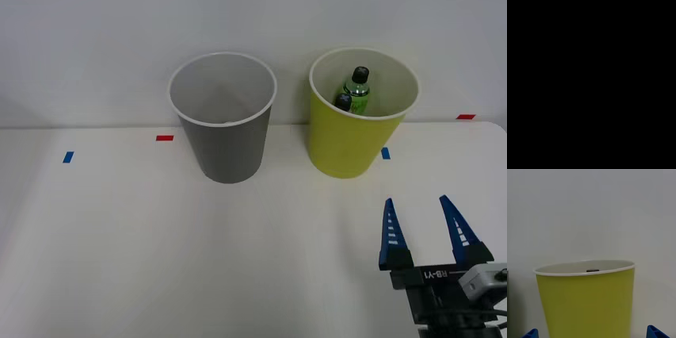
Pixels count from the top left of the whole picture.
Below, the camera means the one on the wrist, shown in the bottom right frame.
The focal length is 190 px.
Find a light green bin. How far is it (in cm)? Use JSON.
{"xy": [590, 325], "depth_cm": 32.6}
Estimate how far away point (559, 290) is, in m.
0.312
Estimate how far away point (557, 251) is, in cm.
48.3
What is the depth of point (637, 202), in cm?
44.9
